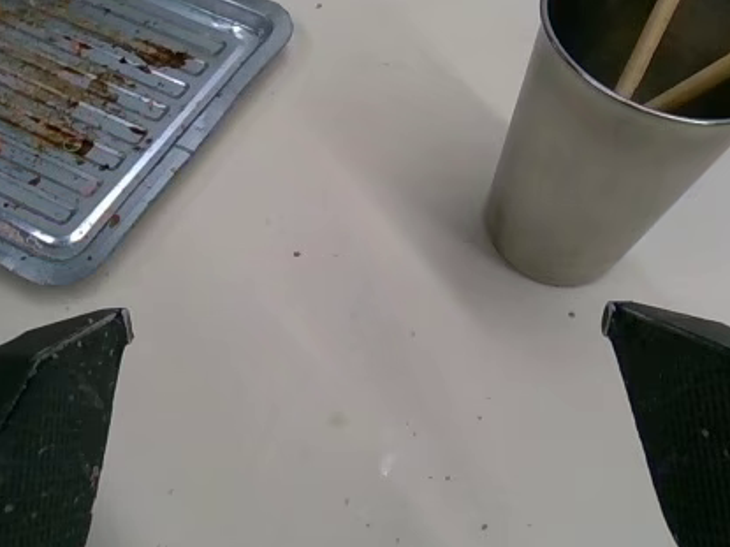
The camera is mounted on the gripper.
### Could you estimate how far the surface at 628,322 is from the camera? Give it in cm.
9.9 centimetres

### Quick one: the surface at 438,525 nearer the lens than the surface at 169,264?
yep

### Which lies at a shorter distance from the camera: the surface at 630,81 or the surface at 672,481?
the surface at 672,481

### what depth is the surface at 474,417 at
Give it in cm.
20.7 centimetres

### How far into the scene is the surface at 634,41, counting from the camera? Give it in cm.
20.9 centimetres

